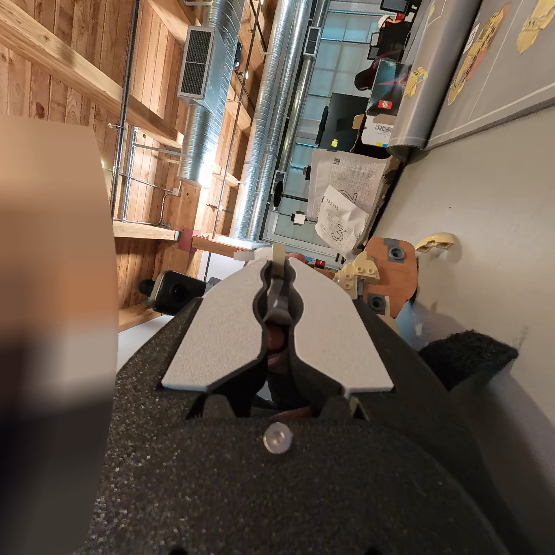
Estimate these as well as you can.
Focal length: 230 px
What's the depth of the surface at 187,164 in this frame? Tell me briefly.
Depth: 2.7 m.
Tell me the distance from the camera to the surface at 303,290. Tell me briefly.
Close to 0.1 m.
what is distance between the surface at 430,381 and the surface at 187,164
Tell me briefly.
It comes to 3.2 m.
